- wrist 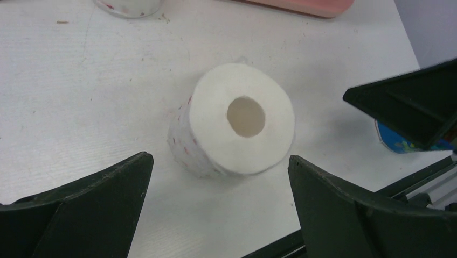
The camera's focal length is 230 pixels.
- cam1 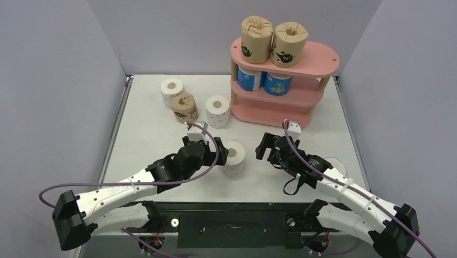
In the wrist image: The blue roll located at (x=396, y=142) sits 42.0 cm from the gripper's fingertips.
